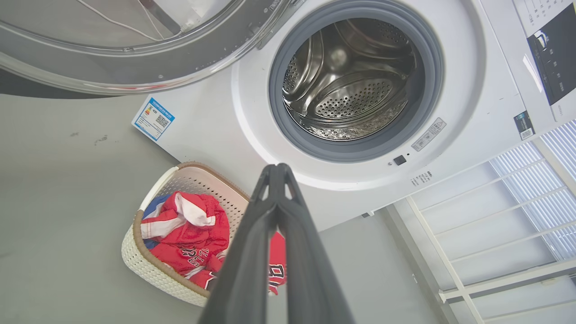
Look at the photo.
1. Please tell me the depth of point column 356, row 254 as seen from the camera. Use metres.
1.131 meters.
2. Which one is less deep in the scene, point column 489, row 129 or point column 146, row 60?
Point column 146, row 60.
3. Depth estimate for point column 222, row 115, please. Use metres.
0.510 meters.
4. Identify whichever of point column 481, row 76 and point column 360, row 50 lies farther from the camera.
Point column 360, row 50.
